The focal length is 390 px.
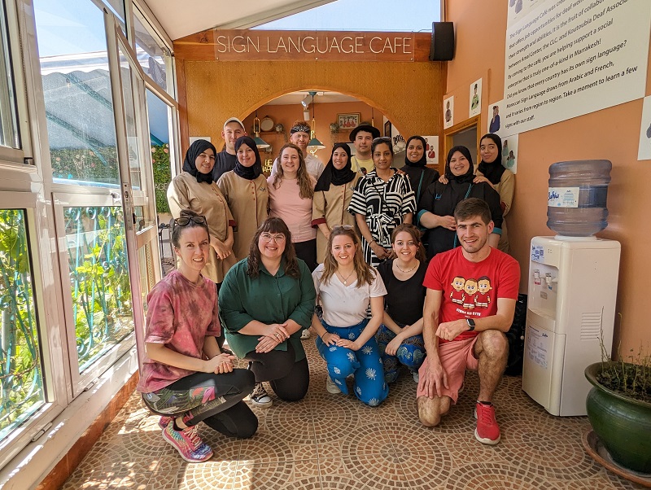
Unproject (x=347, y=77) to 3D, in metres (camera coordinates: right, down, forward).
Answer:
(0.26, -2.00, 4.63)

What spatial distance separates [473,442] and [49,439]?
6.06 feet

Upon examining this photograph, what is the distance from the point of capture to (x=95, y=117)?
245 centimetres

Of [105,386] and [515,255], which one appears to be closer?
[105,386]

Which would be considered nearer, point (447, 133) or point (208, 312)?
point (208, 312)

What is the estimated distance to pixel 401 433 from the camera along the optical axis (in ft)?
6.32

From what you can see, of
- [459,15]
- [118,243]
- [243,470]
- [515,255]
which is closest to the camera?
[243,470]

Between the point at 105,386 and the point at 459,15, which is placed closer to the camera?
the point at 105,386

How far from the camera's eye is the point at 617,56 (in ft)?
6.82

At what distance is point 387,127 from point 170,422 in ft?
20.9

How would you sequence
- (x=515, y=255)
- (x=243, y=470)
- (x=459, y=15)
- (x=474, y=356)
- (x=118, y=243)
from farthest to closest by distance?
(x=459, y=15) → (x=515, y=255) → (x=118, y=243) → (x=474, y=356) → (x=243, y=470)

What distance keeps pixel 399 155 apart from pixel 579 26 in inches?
129

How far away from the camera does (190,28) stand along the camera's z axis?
4.15m

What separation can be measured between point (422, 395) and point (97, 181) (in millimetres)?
2250

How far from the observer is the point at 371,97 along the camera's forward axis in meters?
4.68

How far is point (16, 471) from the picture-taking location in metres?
1.38

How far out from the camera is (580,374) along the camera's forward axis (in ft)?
6.61

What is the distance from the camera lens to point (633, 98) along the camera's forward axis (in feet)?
6.56

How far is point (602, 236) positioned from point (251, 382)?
2074 mm

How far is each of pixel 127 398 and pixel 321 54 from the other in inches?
159

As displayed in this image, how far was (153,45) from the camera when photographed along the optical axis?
3936mm

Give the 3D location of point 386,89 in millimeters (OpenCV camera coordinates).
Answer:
(741, -1880, 4680)

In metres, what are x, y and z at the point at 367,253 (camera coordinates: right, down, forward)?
(0.30, 0.06, 2.81)
